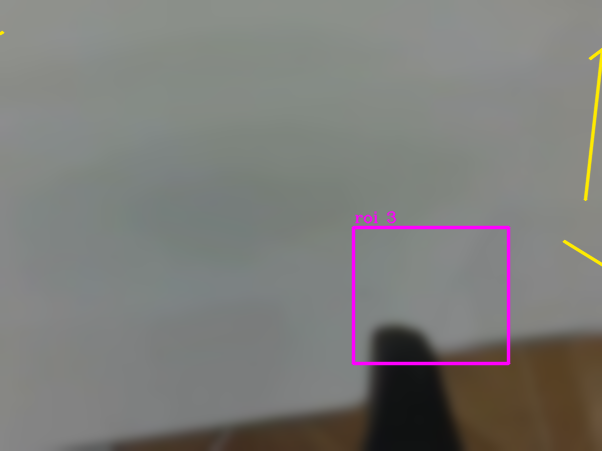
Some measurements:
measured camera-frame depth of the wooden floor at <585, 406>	1.551 metres.
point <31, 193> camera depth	0.501 metres.
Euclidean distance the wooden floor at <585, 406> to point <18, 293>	1.292 metres.
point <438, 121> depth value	0.528 metres.
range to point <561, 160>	0.522 metres.
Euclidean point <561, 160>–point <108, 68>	0.288 metres.
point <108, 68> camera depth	0.531 metres.
